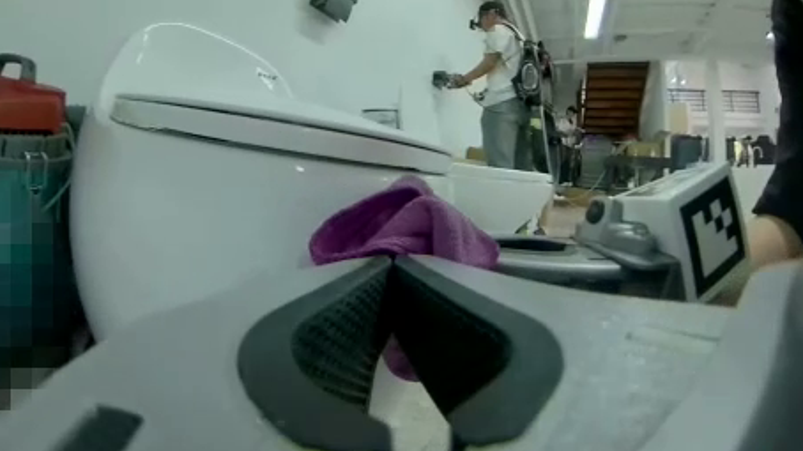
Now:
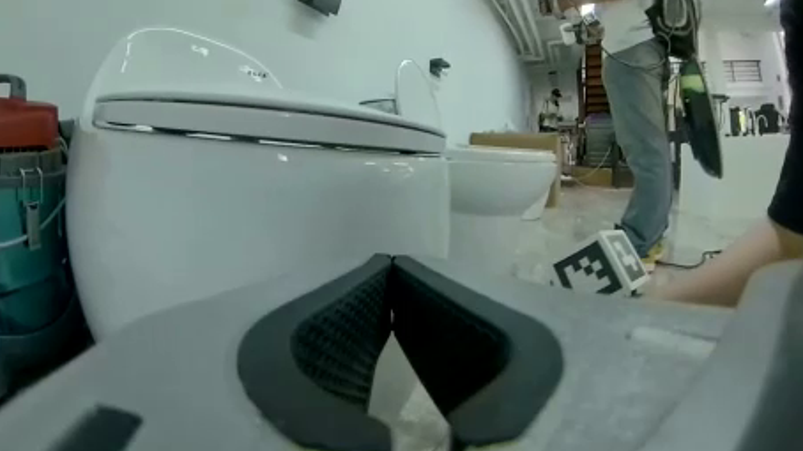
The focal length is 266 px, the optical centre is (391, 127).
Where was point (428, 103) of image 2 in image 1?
[431, 116]
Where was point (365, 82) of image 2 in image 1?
[369, 90]
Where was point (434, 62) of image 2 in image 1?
[437, 74]
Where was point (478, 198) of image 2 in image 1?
[474, 213]
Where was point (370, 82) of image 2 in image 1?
[374, 91]
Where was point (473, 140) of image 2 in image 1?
[470, 154]
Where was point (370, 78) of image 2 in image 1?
[374, 87]
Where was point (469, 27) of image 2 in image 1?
[474, 42]
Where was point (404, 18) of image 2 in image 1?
[411, 29]
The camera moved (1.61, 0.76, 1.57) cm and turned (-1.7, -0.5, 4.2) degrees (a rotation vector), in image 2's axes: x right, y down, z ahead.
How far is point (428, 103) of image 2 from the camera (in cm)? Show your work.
Match in image 1: (431, 116)
Lens distortion: small
Corrected for the turn = (431, 116) rotated by (1.7, 0.5, -4.2) degrees = (432, 105)
Parallax in x = 432 - 428 = 4 px, too small to triangulate
Depth by eye: about 119.9 cm
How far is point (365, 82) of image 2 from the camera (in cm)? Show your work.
Match in image 1: (369, 90)
Lens distortion: small
Corrected for the turn = (369, 90) rotated by (1.7, 0.5, -4.2) degrees = (368, 84)
Parallax in x = 368 - 365 = 3 px, too small to triangulate
Depth by eye: about 135.7 cm
